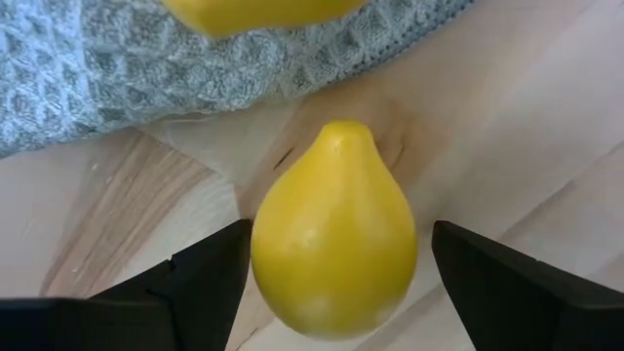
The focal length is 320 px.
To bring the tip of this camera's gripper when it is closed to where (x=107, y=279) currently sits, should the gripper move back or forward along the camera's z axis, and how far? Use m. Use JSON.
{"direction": "forward", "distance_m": 0.024}

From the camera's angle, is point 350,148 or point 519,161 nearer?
point 350,148

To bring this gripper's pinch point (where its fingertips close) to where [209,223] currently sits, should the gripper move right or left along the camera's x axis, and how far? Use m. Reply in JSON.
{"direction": "left", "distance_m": 0.052}

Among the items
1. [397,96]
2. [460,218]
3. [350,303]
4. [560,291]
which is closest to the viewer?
[560,291]

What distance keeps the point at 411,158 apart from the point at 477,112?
27 millimetres

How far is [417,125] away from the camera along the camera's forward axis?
11.1cm

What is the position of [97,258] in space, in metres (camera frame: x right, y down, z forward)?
(-0.090, 0.033, 0.129)

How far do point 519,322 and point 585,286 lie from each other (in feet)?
0.049

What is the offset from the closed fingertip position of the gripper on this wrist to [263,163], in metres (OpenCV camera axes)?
(-0.029, -0.025, 0.005)

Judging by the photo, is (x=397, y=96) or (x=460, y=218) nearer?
(x=397, y=96)

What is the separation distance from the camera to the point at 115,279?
0.437ft

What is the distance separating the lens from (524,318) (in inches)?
2.63

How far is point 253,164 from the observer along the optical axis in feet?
0.377

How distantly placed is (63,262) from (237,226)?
3.45 inches

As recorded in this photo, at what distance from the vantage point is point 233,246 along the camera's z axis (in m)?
0.088

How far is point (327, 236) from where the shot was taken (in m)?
0.082

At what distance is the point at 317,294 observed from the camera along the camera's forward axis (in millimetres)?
83

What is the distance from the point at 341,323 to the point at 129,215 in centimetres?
9.0

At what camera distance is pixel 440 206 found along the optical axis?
12.5 cm

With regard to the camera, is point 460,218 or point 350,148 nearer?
point 350,148

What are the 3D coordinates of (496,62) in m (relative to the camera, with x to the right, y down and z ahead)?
(0.060, -0.038, 0.103)

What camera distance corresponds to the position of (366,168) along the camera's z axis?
0.280 ft

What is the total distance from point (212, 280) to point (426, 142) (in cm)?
8.4

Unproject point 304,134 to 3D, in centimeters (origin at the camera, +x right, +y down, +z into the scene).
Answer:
(-0.4, -1.5, 11.0)

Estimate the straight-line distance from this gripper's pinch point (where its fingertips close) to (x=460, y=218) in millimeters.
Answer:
53

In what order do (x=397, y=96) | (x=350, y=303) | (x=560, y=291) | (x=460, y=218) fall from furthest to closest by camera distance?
(x=460, y=218)
(x=397, y=96)
(x=350, y=303)
(x=560, y=291)

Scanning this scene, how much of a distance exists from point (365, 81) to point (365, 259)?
0.057 metres
